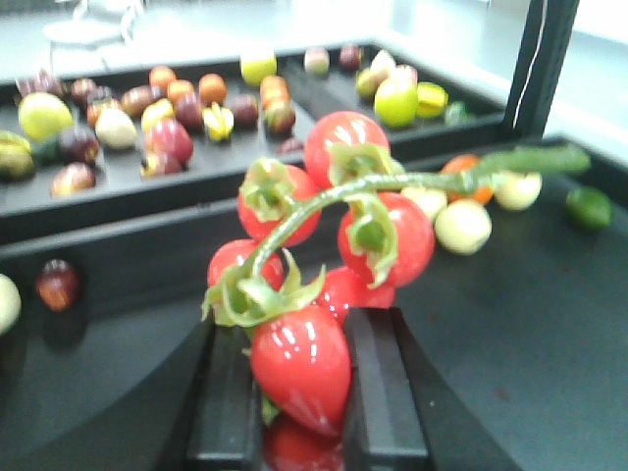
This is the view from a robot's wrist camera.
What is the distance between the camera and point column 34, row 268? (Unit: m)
0.699 metres
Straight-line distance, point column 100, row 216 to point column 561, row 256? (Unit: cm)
76.4 centimetres
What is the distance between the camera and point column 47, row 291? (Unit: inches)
26.0 inches
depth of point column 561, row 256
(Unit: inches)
30.9 inches
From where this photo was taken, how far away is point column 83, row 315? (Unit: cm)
68.0 centimetres
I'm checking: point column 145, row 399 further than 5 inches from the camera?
no
